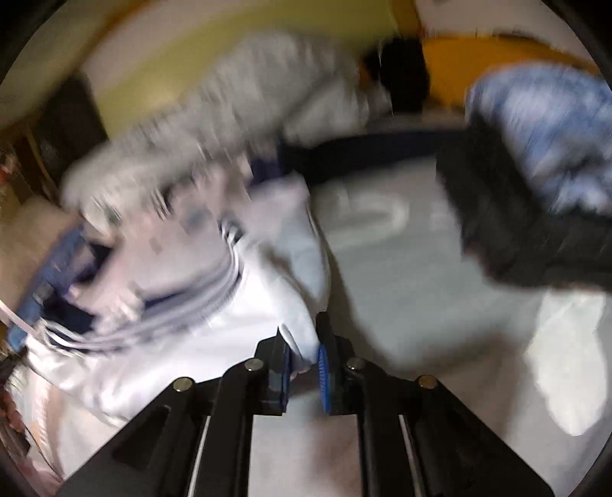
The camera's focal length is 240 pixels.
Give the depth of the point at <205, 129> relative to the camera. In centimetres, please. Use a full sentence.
Along the camera's viewing axis, the point at <205, 129> is 54.0 centimetres out.
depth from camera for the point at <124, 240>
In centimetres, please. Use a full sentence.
From the viewpoint of this photo, the point at <124, 240> is 50.4 centimetres away.
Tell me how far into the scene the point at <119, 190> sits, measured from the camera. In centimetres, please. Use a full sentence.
Seen from the camera, the point at <119, 190> lies at a depth of 54.9 centimetres.
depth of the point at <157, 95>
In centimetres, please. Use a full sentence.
The point at <157, 95> is at a depth of 67.4 centimetres.
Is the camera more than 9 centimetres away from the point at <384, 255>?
yes
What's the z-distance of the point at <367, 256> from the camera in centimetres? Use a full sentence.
The camera's distance to the point at <367, 256> comes out to 20.5 centimetres.
